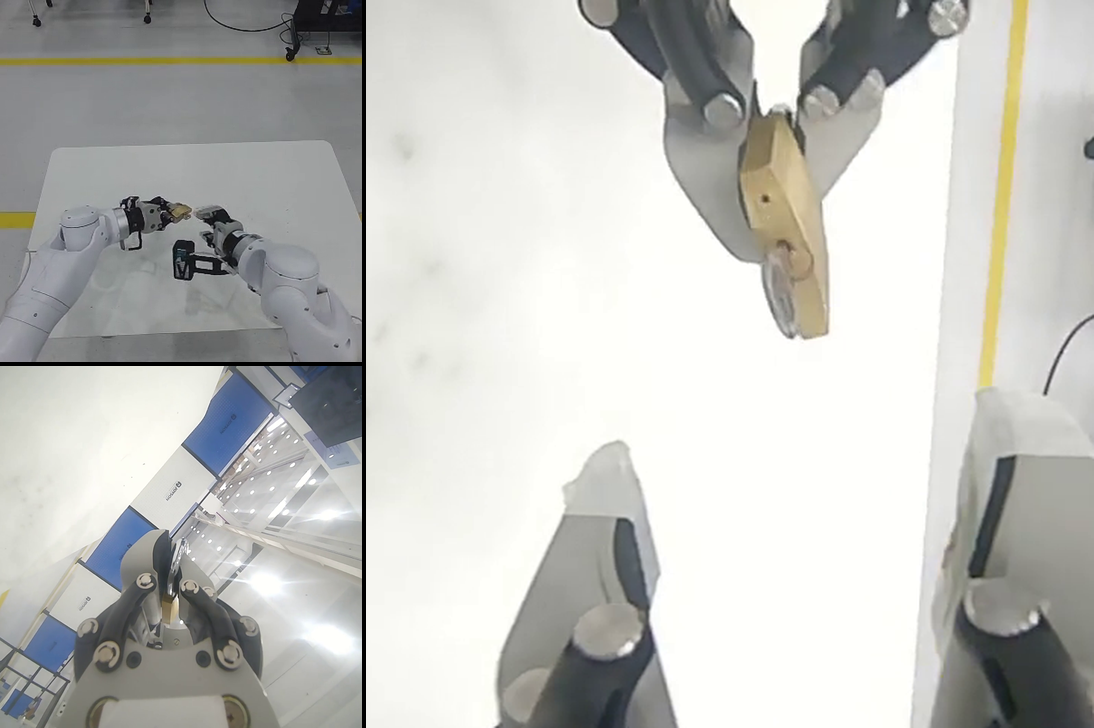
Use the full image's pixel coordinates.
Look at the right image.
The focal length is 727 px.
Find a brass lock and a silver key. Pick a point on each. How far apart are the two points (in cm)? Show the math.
Brass lock: pixel (778, 189), depth ~ 16.6 cm
Silver key: pixel (789, 301), depth ~ 19.0 cm
Gap across the image ~ 2.1 cm
Depth gap = 19.0 - 16.6 = 2.4 cm
Straight-line distance = sqrt(gap across the image**2 + depth gap**2) = sqrt(2.1**2 + 2.4**2) = 3.2 cm
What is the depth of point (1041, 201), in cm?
232.0
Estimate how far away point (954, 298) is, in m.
2.012
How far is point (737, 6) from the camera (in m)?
0.339
